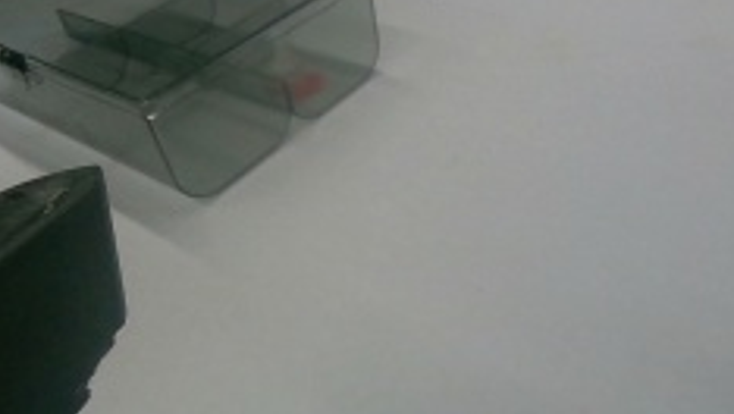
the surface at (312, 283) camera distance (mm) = 228
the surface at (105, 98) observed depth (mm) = 252
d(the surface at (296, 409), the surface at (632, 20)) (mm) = 249
